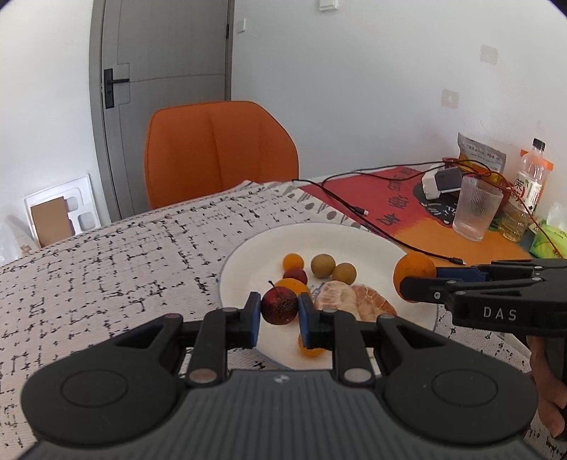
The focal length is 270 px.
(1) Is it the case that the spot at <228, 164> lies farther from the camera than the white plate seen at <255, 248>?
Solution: yes
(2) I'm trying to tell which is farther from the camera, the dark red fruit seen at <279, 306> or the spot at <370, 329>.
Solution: It's the dark red fruit seen at <279, 306>.
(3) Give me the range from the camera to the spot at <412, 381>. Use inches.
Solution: The camera is 2.1 in from the spot at <412, 381>.
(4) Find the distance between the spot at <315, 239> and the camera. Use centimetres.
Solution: Roughly 31.4 cm.
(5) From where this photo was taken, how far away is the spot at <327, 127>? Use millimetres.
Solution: Looks like 1030 mm.
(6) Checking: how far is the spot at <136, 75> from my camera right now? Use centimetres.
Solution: It's 111.9 cm away.
